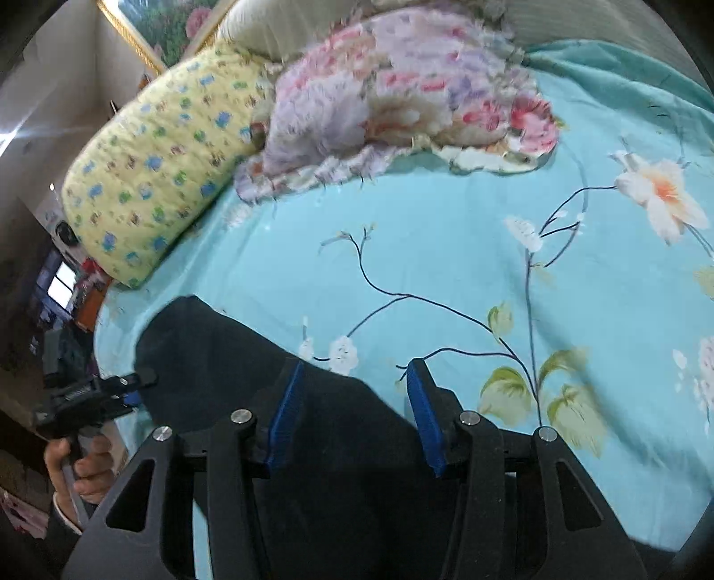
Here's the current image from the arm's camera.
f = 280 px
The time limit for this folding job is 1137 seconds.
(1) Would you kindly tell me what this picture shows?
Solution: Gripper jaws with blue pads are at a piece of black fabric on a bed with a turquoise floral sheet and patterned pillows, while a hand holds another gripping device at the left.
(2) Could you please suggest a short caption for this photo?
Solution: Grippers handling dark fabric on a bed
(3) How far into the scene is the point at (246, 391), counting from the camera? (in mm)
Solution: 183 millimetres
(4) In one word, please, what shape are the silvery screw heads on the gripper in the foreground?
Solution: Round
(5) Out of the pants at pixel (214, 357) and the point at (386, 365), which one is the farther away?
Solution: the pants at pixel (214, 357)
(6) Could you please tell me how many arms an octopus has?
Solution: An octopus has eight arms.
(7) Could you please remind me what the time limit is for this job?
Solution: The time limit is 1137 seconds.
